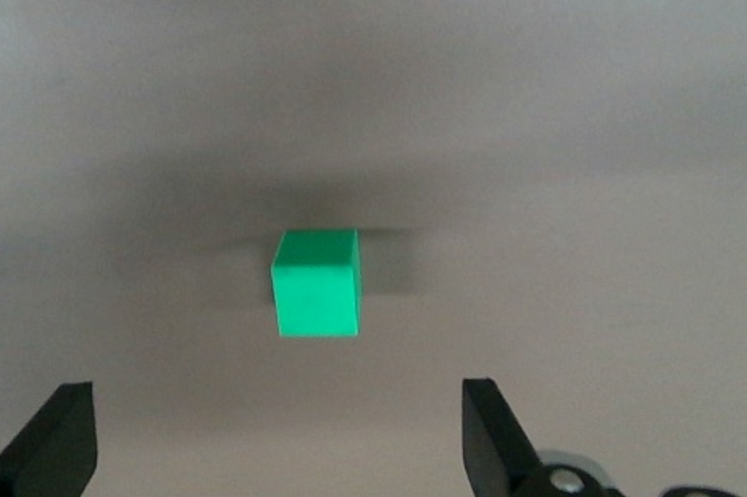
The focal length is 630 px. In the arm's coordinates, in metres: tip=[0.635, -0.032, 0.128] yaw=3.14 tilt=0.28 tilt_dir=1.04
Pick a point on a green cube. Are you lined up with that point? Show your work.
Green cube: at (318, 286)
Where the gripper would land: (333, 193)
Error right in the image ≈ -0.003 m
Error up in the image ≈ -0.029 m
Image right, in the arm's axes = (cos(yaw), sin(yaw)) = (cos(3.14), sin(3.14)) = (-1.000, 0.002)
Image up, in the arm's axes = (-sin(yaw), cos(yaw)) = (-0.002, -1.000)
Move = error right × image right + error up × image up = -0.003 × (-1.000, 0.002) + (-0.029) × (-0.002, -1.000) = (0.003, 0.029) m
New position = tip + move = (0.635, -0.032) + (0.003, 0.029) = (0.638, -0.003) m
Length of the move = √(0.003² + 0.029²) = 0.029 m
Lined up (within 0.02 m)? 0.029 ≥ 0.02, so no
